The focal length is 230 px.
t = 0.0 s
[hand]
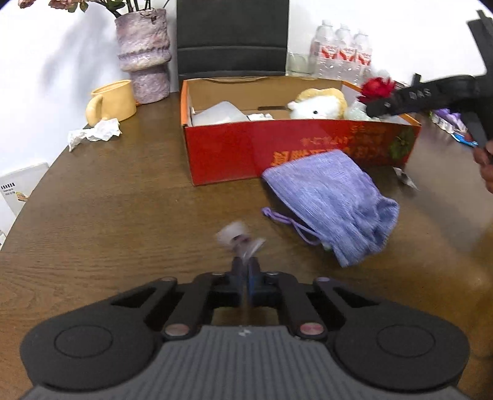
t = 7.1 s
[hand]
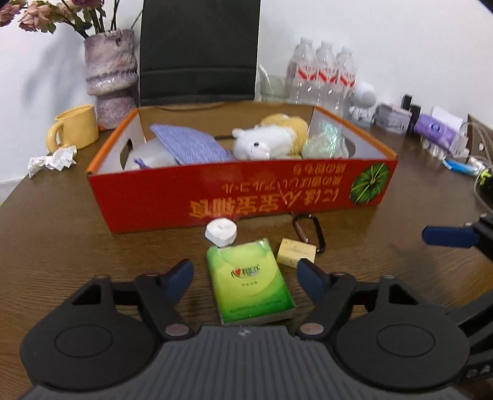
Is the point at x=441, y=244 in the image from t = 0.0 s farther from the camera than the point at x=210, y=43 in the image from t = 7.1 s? No
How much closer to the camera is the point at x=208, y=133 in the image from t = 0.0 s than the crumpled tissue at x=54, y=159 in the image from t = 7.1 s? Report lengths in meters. 0.105
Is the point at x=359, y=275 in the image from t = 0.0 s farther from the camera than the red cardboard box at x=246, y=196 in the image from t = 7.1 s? No
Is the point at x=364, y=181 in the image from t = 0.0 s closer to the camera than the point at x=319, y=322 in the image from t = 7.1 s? No
